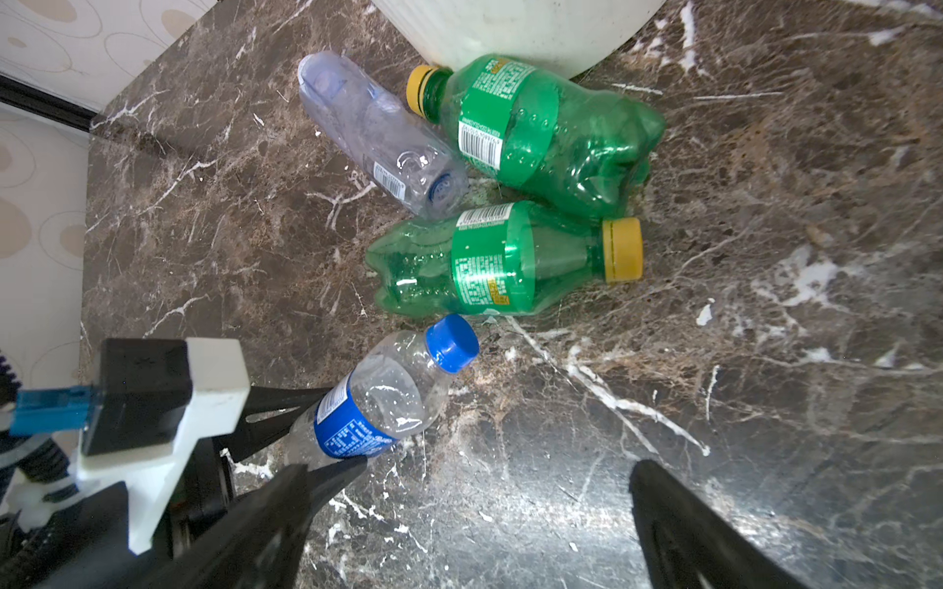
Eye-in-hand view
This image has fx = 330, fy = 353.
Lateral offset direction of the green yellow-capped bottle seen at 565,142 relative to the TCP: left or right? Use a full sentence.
Aligning the TCP with the green yellow-capped bottle seen at 565,142 requires a shift to the right.
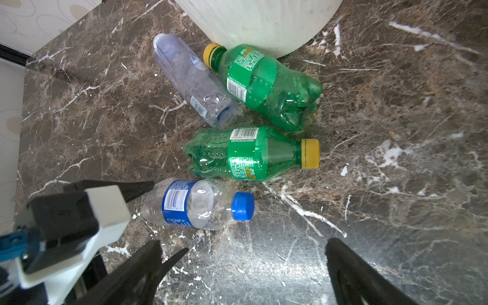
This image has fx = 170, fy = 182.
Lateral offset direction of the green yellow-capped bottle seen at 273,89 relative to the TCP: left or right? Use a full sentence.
Aligning the TCP with the green yellow-capped bottle seen at 273,89 requires a shift to the right.
